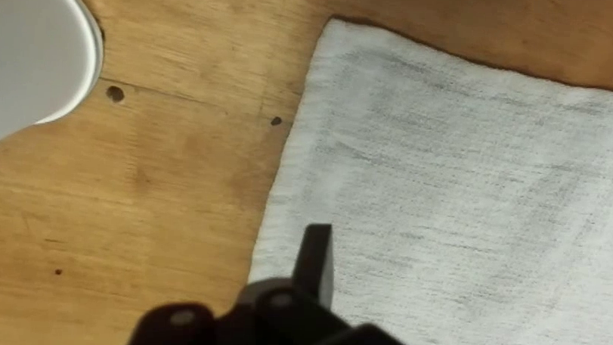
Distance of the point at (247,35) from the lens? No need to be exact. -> 309 millimeters.
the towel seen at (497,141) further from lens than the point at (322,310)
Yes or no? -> Yes.
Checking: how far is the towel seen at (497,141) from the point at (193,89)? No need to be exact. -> 181 millimeters.
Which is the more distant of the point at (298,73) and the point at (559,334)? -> The point at (559,334).
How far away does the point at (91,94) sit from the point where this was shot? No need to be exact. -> 332 millimeters.
